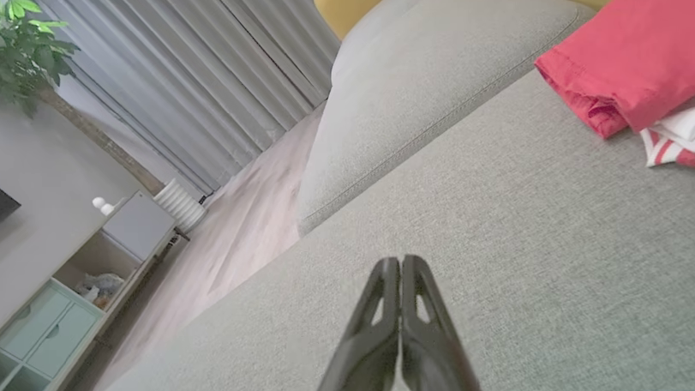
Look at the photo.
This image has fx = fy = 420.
how far apart pixel (242, 69) and pixel (382, 165)
(A) 11 feet (B) 16 feet
(A)

how far apart pixel (513, 189) and pixel (126, 126)
(A) 7 feet (B) 14 feet
(B)

how far apart pixel (96, 230) and pixel (528, 77)
(A) 14 feet (B) 9 feet (C) 22 feet
(B)

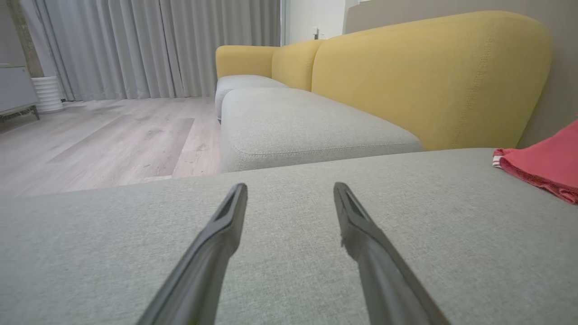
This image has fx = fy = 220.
how far apart pixel (491, 280) and pixel (486, 20)
Measure in feet. No need to be exact.
2 feet

how far apart pixel (471, 130) and pixel (85, 133)
(A) 16 feet (B) 4 feet (C) 8 feet
(C)

how far apart pixel (274, 288) and pixel (118, 116)
(A) 37 feet (B) 23 feet (C) 14 feet (D) 9 feet
(D)

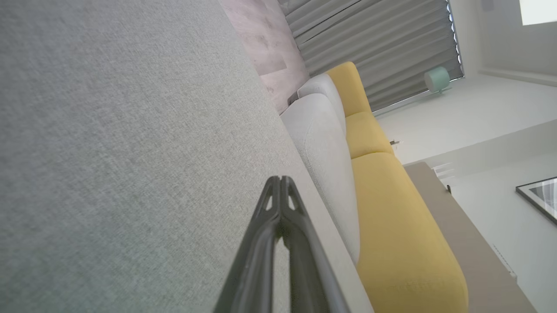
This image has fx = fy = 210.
how far apart pixel (379, 23) and pixel (82, 285)
(A) 12 feet (B) 26 feet
(A)

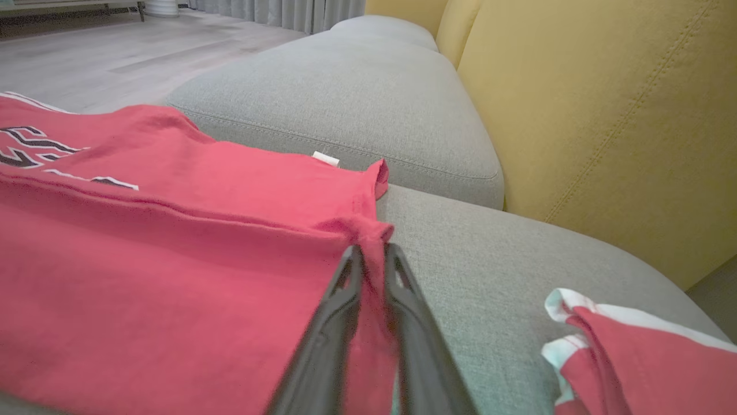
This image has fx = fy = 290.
how far apart pixel (152, 137) and pixel (60, 86)
(A) 2 feet (B) 5 feet
(B)

